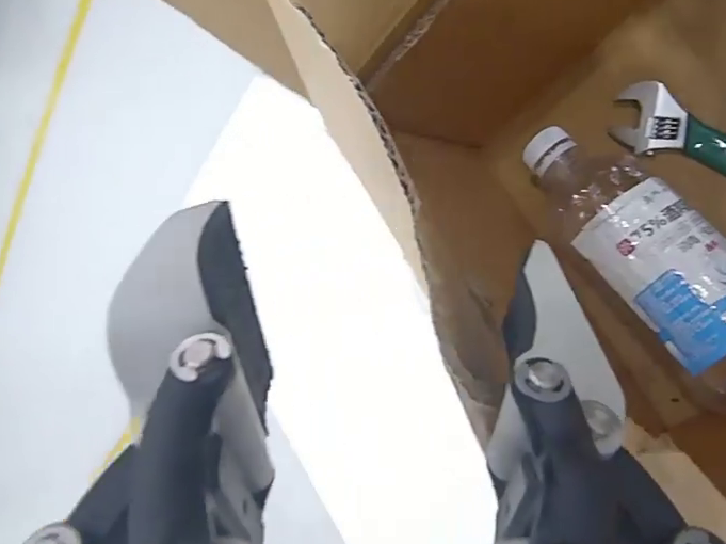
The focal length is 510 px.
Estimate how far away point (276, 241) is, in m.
0.519
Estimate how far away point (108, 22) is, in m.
1.889
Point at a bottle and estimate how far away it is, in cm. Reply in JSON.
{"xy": [715, 310], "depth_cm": 24.4}
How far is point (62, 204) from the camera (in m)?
2.219
